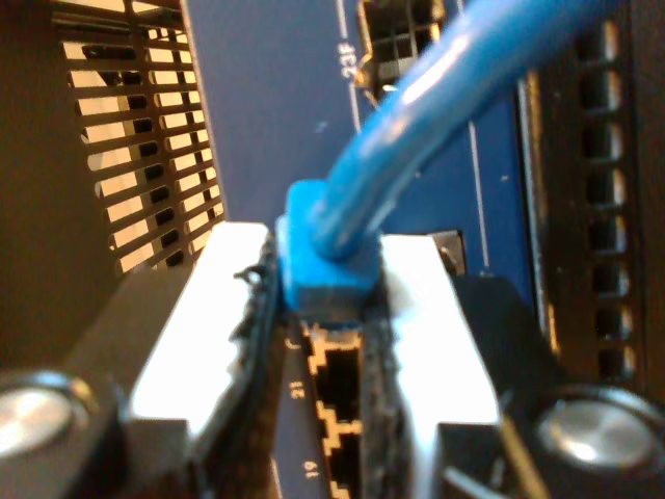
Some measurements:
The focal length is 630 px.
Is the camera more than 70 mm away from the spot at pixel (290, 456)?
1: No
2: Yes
2
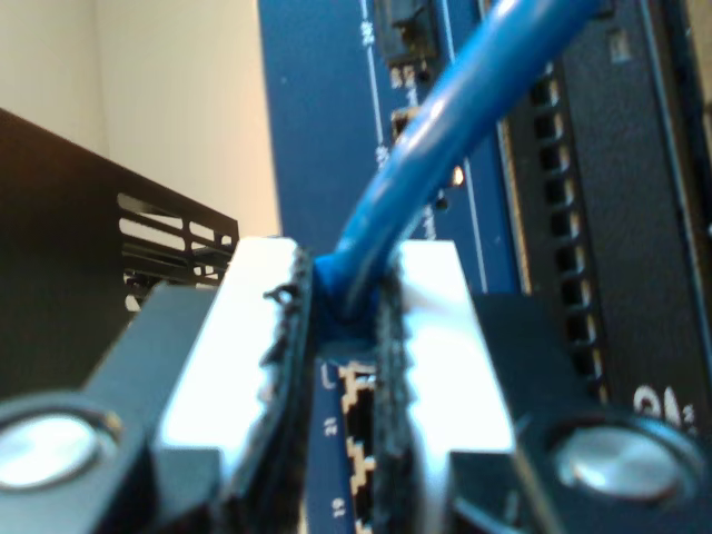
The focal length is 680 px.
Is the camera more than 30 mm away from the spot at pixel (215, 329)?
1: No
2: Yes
2
